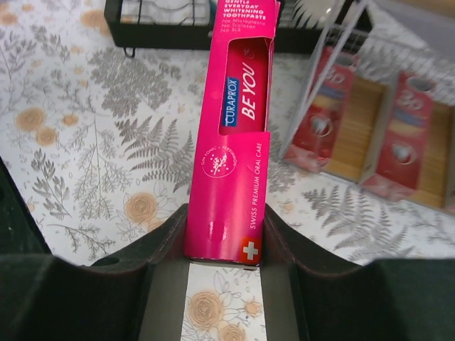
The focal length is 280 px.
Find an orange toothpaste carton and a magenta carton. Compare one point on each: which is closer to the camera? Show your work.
Orange toothpaste carton: pixel (392, 166), depth ≈ 34.6 cm
Magenta carton: pixel (226, 209), depth ≈ 12.1 cm
Compare the depths: 12.1 < 34.6
Closer to the camera: magenta carton
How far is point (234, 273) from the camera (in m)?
0.335
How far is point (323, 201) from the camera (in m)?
0.379
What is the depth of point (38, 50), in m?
0.450
